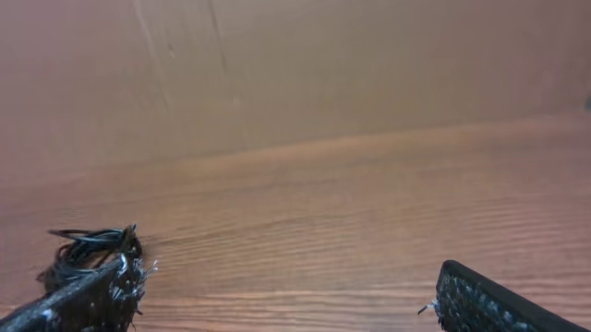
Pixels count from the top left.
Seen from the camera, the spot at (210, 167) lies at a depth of 603 millimeters.
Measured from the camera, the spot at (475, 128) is 558 millimeters away.
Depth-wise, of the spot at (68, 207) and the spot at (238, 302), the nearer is the spot at (238, 302).
